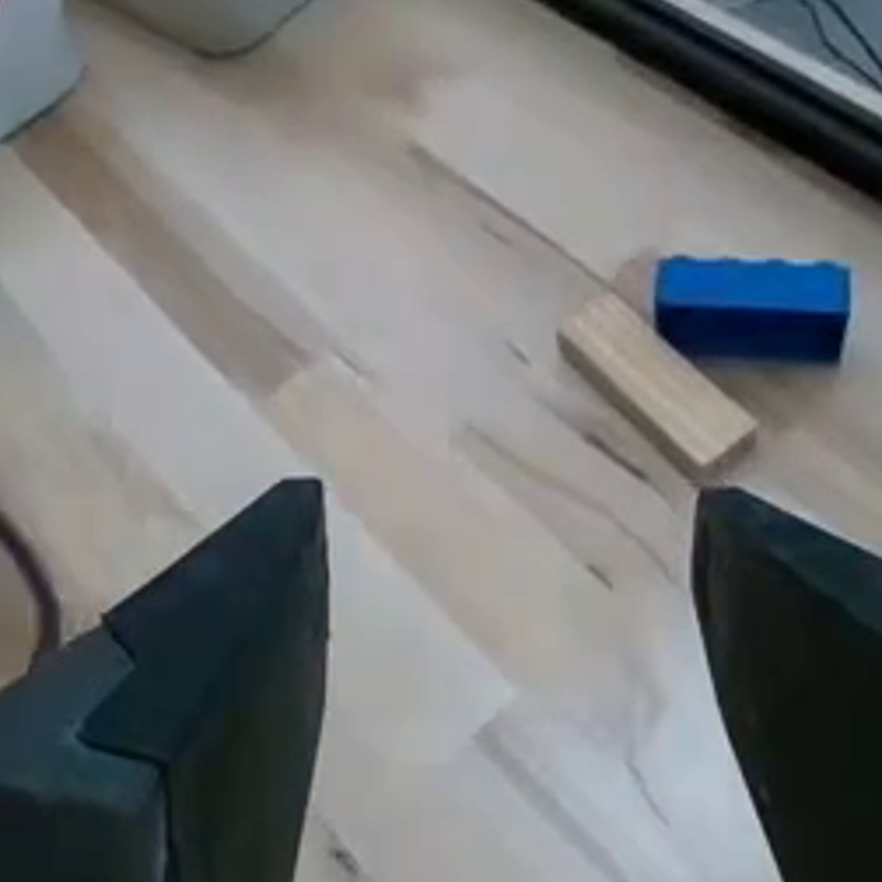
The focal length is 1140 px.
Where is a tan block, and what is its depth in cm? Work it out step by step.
Pixel: (652, 383)
Edges: (576, 308), (732, 459)
Apparent span = √((732 − 576)² + (459 − 308)²) = 217 px
Physical span ≈ 7.8 cm
Distance = focal length × physical span / apparent span = 1140 × 7.8 / 217 = 41.0 cm
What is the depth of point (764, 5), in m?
1.70
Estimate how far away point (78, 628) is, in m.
0.40
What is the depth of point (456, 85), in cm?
51.1
